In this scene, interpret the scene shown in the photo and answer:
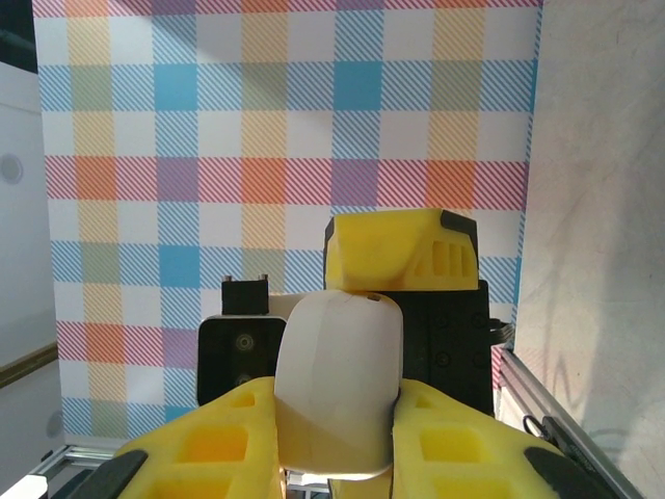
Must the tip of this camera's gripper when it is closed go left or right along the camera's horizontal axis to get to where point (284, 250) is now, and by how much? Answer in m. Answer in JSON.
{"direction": "left", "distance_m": 0.087}

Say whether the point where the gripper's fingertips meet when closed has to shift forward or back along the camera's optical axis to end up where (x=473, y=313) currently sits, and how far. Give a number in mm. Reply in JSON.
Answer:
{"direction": "forward", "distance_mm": 76}

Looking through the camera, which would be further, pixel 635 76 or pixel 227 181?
pixel 227 181

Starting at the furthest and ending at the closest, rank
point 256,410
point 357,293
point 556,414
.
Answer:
point 556,414 → point 357,293 → point 256,410

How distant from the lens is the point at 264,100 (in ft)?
2.52

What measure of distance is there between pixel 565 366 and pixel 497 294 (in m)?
0.25

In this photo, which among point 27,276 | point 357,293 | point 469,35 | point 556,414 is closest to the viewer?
point 357,293

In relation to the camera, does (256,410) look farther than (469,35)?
No

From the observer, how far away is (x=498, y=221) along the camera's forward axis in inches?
29.48

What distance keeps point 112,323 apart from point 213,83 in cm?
54.8

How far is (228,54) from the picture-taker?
30.16 inches

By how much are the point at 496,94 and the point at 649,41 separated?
342mm

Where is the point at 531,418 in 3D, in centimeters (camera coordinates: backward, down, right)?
(-61.9, 25.6, 31.1)

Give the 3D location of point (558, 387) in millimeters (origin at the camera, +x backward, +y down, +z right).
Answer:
(-544, 183, 310)

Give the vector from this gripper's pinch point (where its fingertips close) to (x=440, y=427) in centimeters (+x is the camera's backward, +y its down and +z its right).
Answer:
(2.3, -0.5, 1.8)

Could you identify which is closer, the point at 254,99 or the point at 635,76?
the point at 635,76

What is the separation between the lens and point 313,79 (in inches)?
29.69

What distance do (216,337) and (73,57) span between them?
0.88 m

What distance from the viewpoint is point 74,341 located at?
2.960 ft

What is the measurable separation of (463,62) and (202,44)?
486 millimetres

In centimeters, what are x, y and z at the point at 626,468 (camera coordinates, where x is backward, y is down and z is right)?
(-39.9, 21.4, 29.4)

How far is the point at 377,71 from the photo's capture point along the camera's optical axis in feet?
2.43

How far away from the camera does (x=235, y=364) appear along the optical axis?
0.595 ft

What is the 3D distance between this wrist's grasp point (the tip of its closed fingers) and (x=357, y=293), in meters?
0.03

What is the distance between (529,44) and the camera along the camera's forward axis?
0.70 metres

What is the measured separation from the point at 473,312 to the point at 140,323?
848mm

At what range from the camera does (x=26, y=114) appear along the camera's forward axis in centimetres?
192.6
